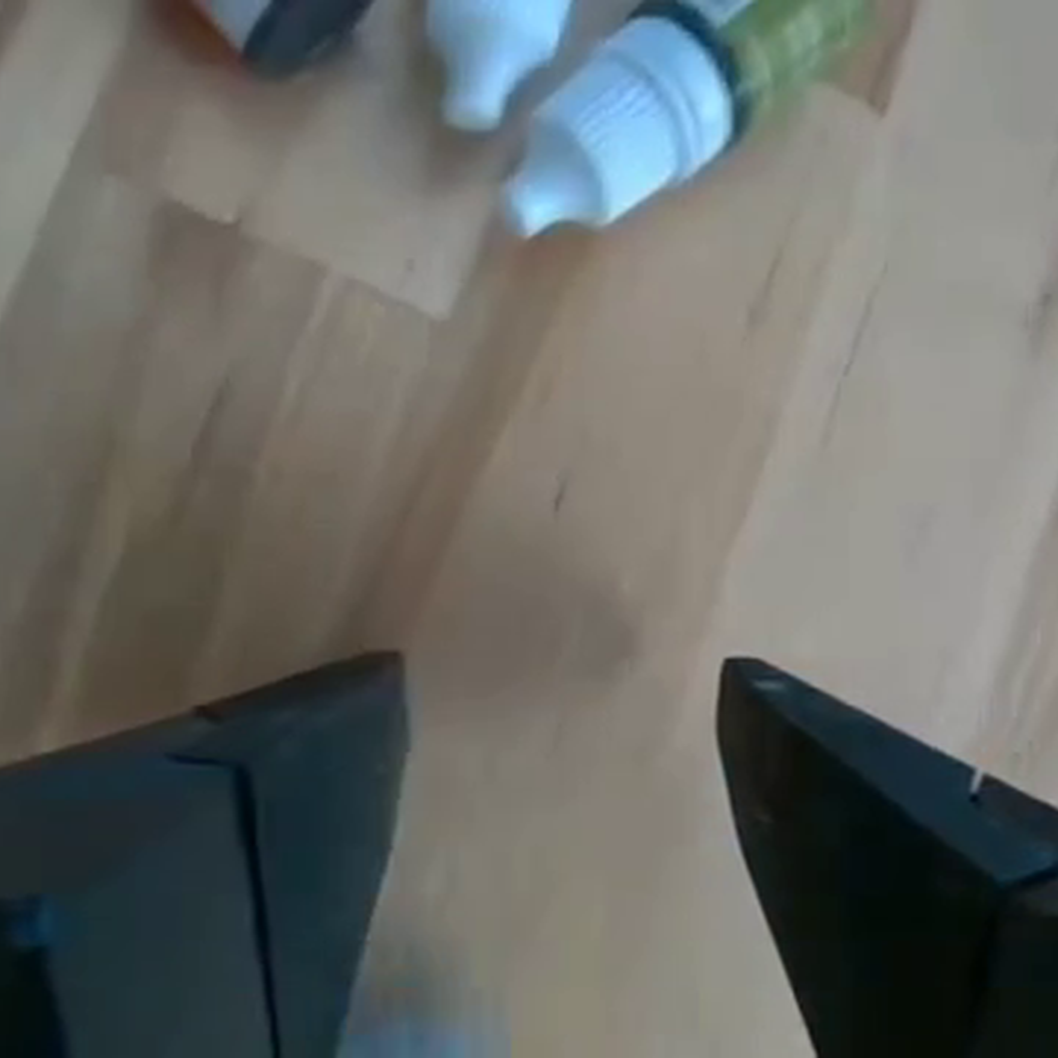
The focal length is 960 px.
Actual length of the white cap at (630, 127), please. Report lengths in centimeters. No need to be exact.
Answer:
3
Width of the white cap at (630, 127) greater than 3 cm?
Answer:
no
